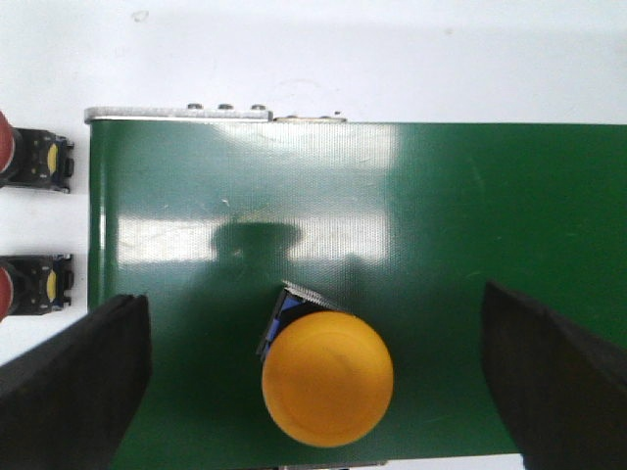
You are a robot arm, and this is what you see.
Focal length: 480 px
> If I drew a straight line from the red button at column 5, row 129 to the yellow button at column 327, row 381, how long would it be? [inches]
My estimate is 6.5in.
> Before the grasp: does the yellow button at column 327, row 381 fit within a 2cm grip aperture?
No.
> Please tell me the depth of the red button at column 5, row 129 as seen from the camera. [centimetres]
The camera is 19.7cm from the red button at column 5, row 129.
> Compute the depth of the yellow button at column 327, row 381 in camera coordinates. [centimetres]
The camera is 13.3cm from the yellow button at column 327, row 381.
